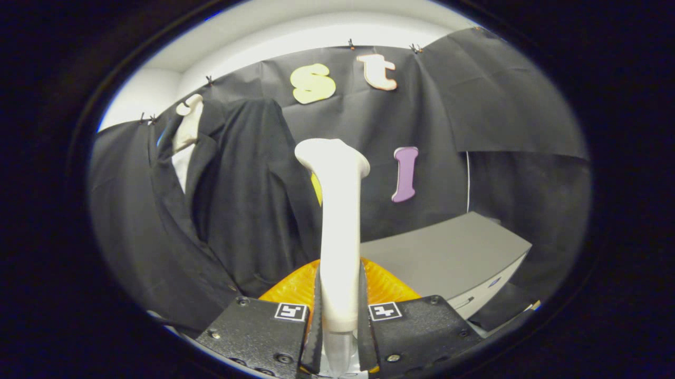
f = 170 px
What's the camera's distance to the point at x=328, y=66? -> 22.8 in
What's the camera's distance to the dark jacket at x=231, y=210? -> 9.0 in
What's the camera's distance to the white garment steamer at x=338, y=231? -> 4.7 in
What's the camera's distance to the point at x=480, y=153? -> 23.8 in
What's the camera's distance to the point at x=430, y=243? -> 16.2 in
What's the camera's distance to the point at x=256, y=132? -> 8.9 in
